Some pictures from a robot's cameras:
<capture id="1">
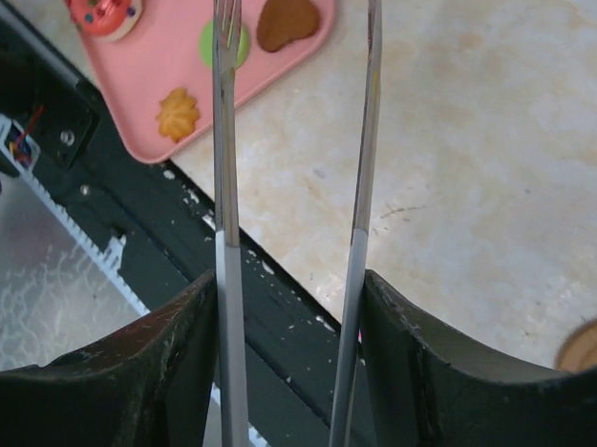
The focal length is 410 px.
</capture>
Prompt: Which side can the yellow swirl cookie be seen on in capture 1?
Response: Left

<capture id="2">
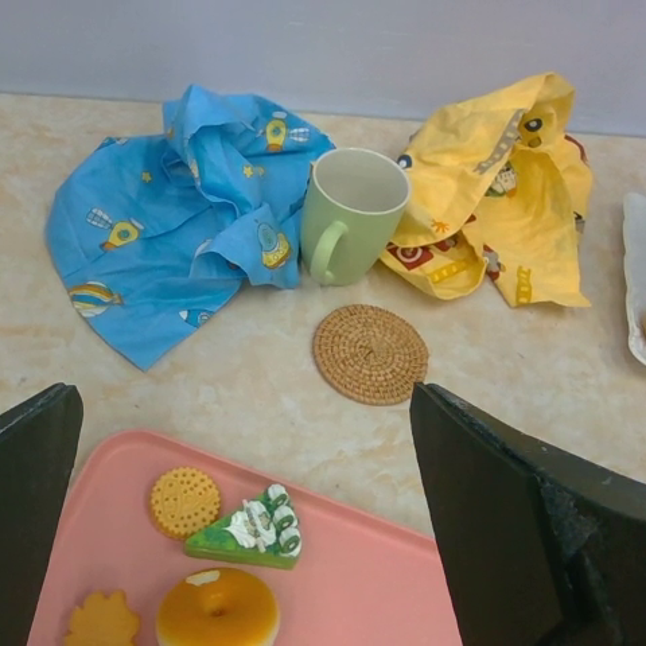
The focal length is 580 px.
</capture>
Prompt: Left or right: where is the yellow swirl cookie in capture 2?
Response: Left

